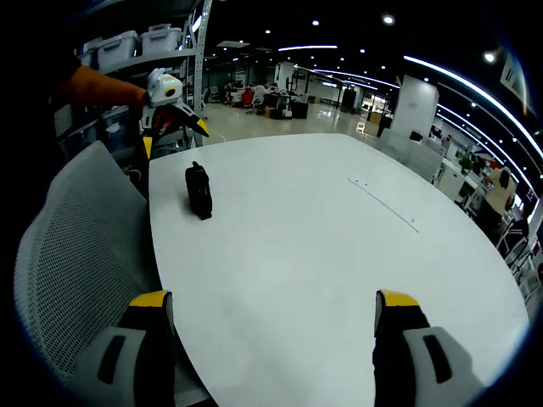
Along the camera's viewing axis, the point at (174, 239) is 11.8 inches out.
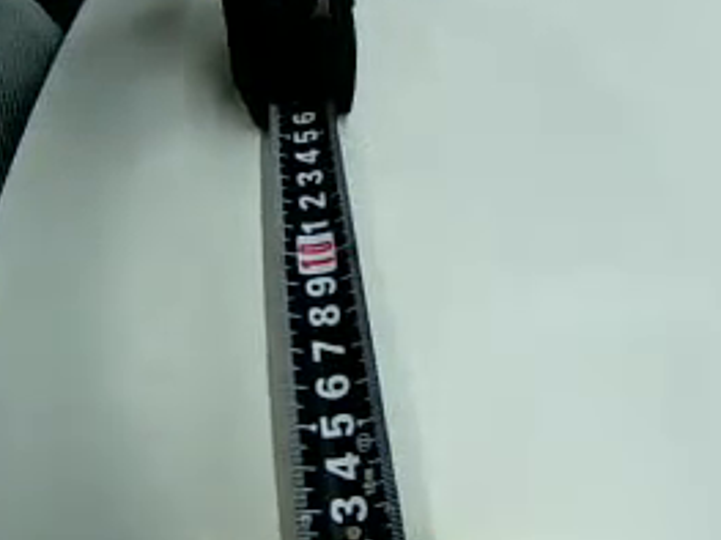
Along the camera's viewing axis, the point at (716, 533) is 4.7 inches out.
